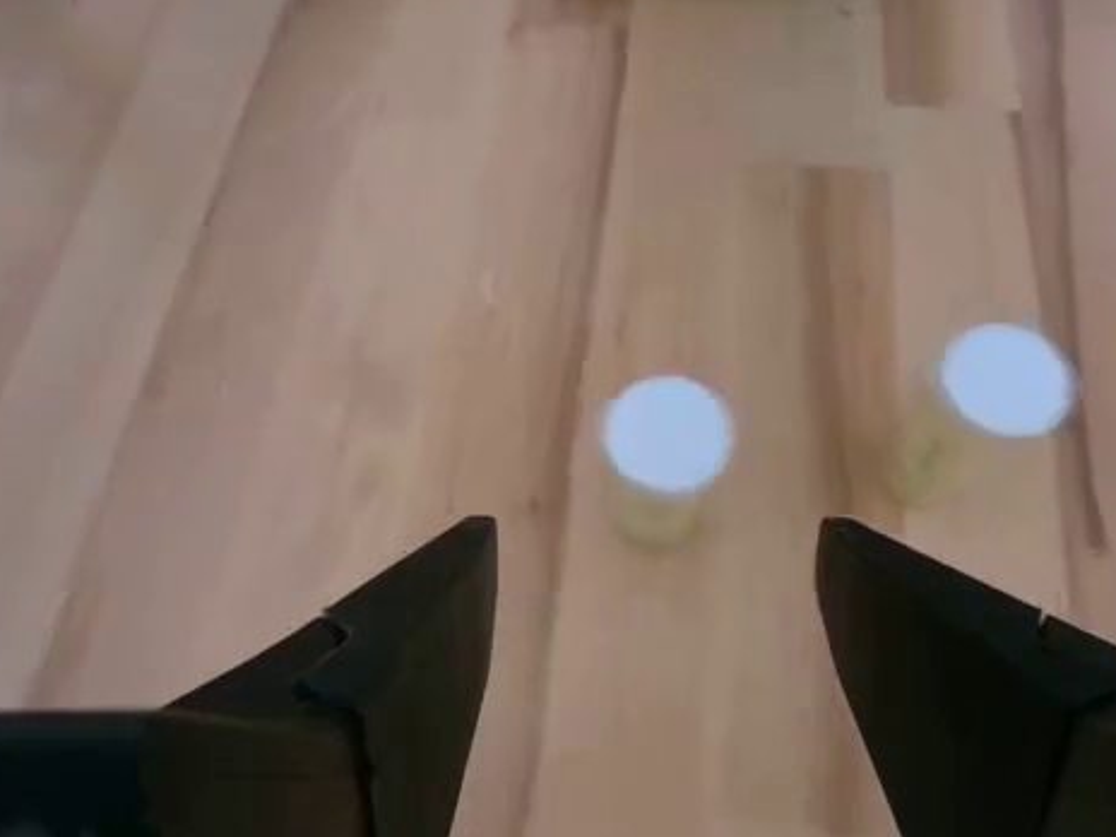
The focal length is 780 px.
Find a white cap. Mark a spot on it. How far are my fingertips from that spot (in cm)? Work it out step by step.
Where the fingertips would meet: at (673, 547), depth ≈ 10.9 cm
White cap: at (665, 419), depth ≈ 16.3 cm
Ahead = object depth - fingertip depth = 16.3 - 10.9 = 5.4 cm
Right of the fingertips ≈ 0.4 cm
Down from the fingertips ≈ -1.8 cm
Total distance = sqrt(ahead^2 + right^2 + down^2) = sqrt(5.4^2 + 0.4^2 + (-1.8)^2) = 5.7 cm
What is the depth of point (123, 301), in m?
0.256
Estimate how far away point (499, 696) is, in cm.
20.2
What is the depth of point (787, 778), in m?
0.191
